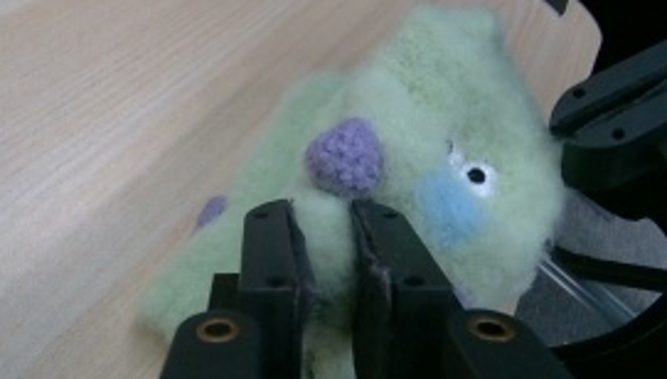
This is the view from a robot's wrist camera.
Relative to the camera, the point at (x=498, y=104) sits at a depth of 0.139 m.
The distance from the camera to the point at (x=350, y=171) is 0.098 m.
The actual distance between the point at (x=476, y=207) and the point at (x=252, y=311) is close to 0.063 m.
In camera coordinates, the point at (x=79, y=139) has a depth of 0.144 m.
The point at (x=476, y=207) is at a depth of 0.118 m.
